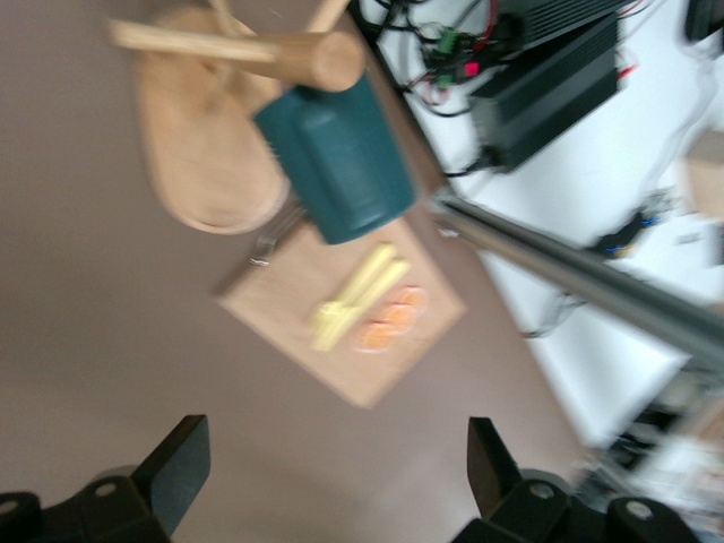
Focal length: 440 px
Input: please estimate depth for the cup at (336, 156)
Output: roughly 22.0 centimetres
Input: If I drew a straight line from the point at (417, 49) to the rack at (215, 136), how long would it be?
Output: roughly 27.1 centimetres
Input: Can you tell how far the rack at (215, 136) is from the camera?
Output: roughly 44.5 centimetres
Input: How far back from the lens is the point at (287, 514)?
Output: roughly 77.0 centimetres
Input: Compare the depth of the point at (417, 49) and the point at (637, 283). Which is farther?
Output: the point at (417, 49)
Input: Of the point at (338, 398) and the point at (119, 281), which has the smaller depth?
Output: the point at (119, 281)
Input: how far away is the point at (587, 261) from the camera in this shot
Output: roughly 45.7 centimetres
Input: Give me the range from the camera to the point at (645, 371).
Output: roughly 135.0 centimetres
